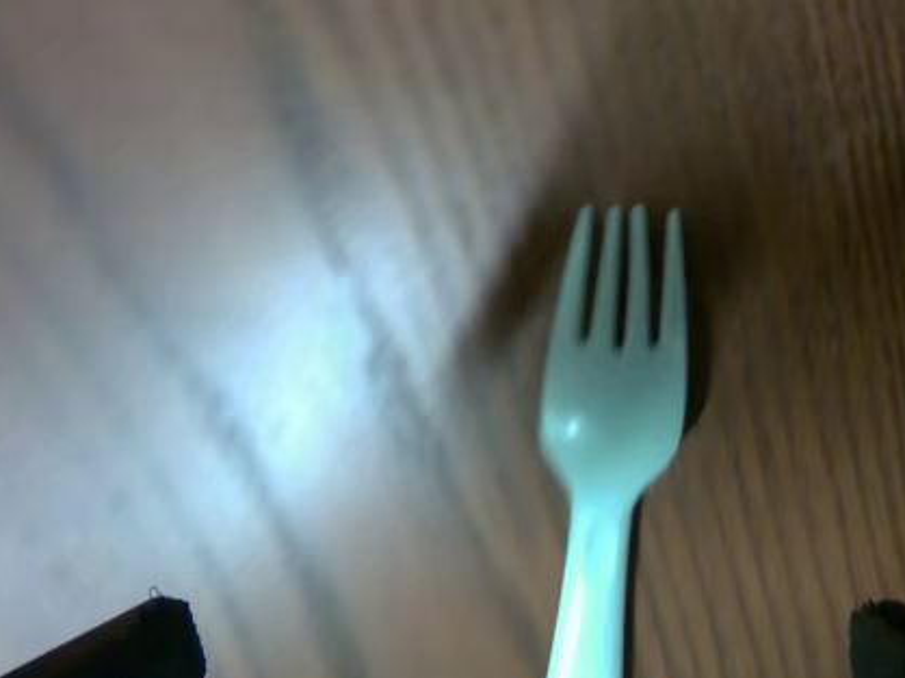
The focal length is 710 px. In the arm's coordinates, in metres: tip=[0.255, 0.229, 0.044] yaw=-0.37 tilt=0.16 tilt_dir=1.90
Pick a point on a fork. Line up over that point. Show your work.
Fork: at (613, 380)
Going straight down, the gripper lands at: (539, 466)
Gap right in the image ≈ 0.015 m
Gap up in the image ≈ 0.023 m
Image right, in the arm's axes = (cos(yaw), sin(yaw)) = (cos(-0.37), sin(-0.37)) = (0.932, -0.362)
Image up, in the arm's axes = (-sin(yaw), cos(yaw)) = (0.362, 0.932)
Move = gap right × image right + gap up × image up = 0.015 × (0.932, -0.362) + 0.023 × (0.362, 0.932) = (0.022, 0.016) m
New position = tip + move = (0.255, 0.229) + (0.022, 0.016) = (0.277, 0.245) m
Length of the move = √(0.022² + 0.016²) = 0.027 m
Lined up to begin with (within 0.02 m)? 0.027 ≥ 0.02, so no
